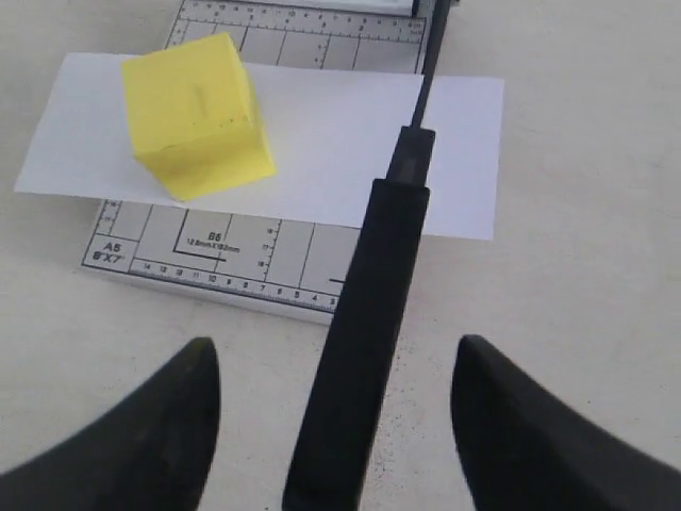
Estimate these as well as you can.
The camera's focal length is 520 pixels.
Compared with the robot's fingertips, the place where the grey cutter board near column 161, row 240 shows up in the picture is higher.
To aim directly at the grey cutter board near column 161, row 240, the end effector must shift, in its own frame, down.
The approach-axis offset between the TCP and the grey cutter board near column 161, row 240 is 18 cm.
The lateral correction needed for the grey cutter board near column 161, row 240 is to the left.
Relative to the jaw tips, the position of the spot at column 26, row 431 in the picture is lower.
